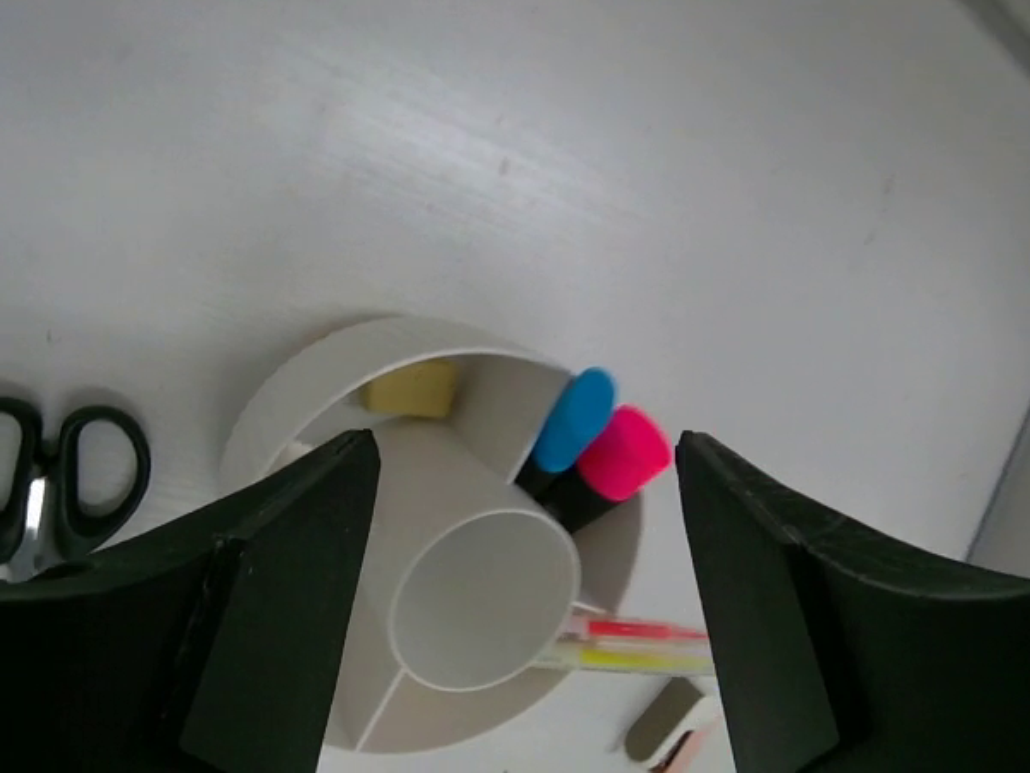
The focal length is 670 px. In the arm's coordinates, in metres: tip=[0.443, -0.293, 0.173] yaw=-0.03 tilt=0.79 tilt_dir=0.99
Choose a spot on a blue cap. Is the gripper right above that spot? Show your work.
Blue cap: pixel (580, 413)
Spot straight below the gripper: (366, 332)
Offset right in the picture ≈ 0.041 m
Offset up in the picture ≈ -0.012 m
Picture right, in the arm's axes = (cos(yaw), sin(yaw)) = (cos(-0.03), sin(-0.03)) = (1.000, -0.030)
Picture up, in the arm's axes = (-sin(yaw), cos(yaw)) = (0.030, 1.000)
Move = offset right · picture right + offset up · picture up = 0.041 · (1.000, -0.030) + (-0.012) · (0.030, 1.000) = (0.041, -0.013) m
Goal = tip + move = (0.443, -0.293) + (0.041, -0.013) = (0.484, -0.306) m
Length of the move = √(0.041² + (-0.013)²) = 0.043 m
Lined up (within 0.02 m)? 0.043 ≥ 0.02, so no
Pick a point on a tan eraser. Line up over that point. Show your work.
Tan eraser: pixel (420, 388)
Spot straight below the gripper: (366, 332)
Offset right in the picture ≈ 0.012 m
Offset up in the picture ≈ -0.017 m
Picture right, in the arm's axes = (cos(yaw), sin(yaw)) = (cos(-0.03), sin(-0.03)) = (1.000, -0.030)
Picture up, in the arm's axes = (-sin(yaw), cos(yaw)) = (0.030, 1.000)
Move = offset right · picture right + offset up · picture up = 0.012 · (1.000, -0.030) + (-0.017) · (0.030, 1.000) = (0.011, -0.017) m
Goal = tip + move = (0.443, -0.293) + (0.011, -0.017) = (0.454, -0.310) m
Length of the move = √(0.011² + (-0.017)²) = 0.02025 m
Lined up before moving (within 0.02 m)? 0.02025 ≥ 0.02, so no
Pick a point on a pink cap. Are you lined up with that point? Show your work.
Pink cap: pixel (629, 455)
Spot straight below the gripper: (366, 332)
Offset right in the picture ≈ 0.061 m
Offset up in the picture ≈ -0.029 m
Picture right, in the arm's axes = (cos(yaw), sin(yaw)) = (cos(-0.03), sin(-0.03)) = (1.000, -0.030)
Picture up, in the arm's axes = (-sin(yaw), cos(yaw)) = (0.030, 1.000)
Move = offset right · picture right + offset up · picture up = 0.061 · (1.000, -0.030) + (-0.029) · (0.030, 1.000) = (0.060, -0.031) m
Goal = tip + move = (0.443, -0.293) + (0.060, -0.031) = (0.503, -0.324) m
Length of the move = √(0.060² + (-0.031)²) = 0.068 m
Lined up (within 0.02 m)? 0.068 ≥ 0.02, so no
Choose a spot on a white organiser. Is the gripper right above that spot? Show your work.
White organiser: pixel (386, 712)
Spot straight below the gripper: (366, 332)
Offset right in the picture ≈ -0.019 m, ignoring height (the point only appears right of the landing spot because of the viewpoint)
Offset up in the picture ≈ -0.127 m
Picture right, in the arm's axes = (cos(yaw), sin(yaw)) = (cos(-0.03), sin(-0.03)) = (1.000, -0.030)
Picture up, in the arm's axes = (-sin(yaw), cos(yaw)) = (0.030, 1.000)
Move = offset right · picture right + offset up · picture up = -0.019 · (1.000, -0.030) + (-0.127) · (0.030, 1.000) = (-0.023, -0.126) m
Goal = tip + move = (0.443, -0.293) + (-0.023, -0.126) = (0.420, -0.419) m
Length of the move = √((-0.023)² + (-0.126)²) = 0.128 m
Lined up (within 0.02 m)? 0.128 ≥ 0.02, so no
